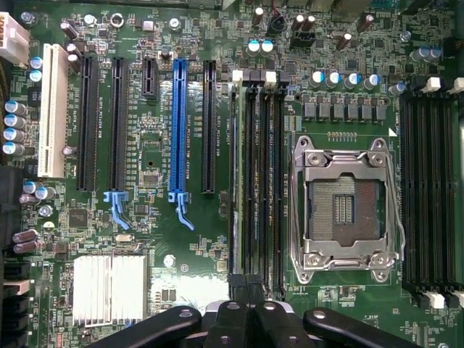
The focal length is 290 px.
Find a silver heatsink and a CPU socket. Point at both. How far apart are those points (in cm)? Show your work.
Silver heatsink: pixel (111, 288), depth ≈ 18.2 cm
CPU socket: pixel (345, 210), depth ≈ 20.1 cm
Offset in the image plane ≈ 16.5 cm
Depth offset = 20.1 - 18.2 = 1.9 cm
Distance = √(offset in the image plane² + depth offset²) = √(16.5² + 1.9²) = 16.6 cm
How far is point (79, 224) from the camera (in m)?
0.191
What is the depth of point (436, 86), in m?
0.192
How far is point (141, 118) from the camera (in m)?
0.198
